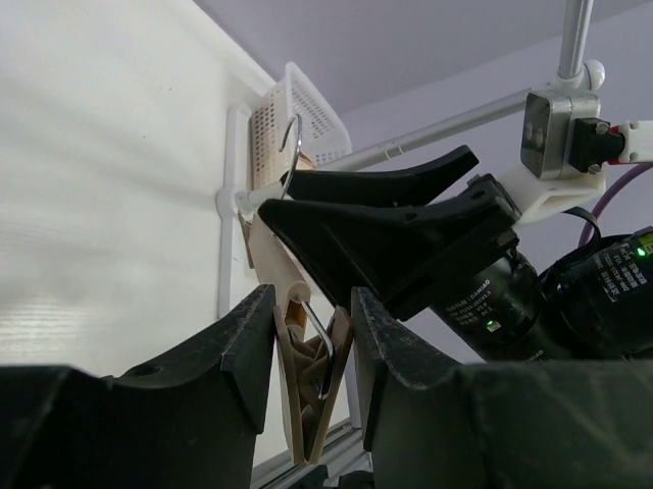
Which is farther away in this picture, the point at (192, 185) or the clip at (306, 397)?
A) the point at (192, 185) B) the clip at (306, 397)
A
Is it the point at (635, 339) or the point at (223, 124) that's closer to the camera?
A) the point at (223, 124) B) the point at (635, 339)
B
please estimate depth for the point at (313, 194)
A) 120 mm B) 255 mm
B
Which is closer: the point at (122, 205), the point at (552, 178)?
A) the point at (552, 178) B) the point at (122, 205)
A
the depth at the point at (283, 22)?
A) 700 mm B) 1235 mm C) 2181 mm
A
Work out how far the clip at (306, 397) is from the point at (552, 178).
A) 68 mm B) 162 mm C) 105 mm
B
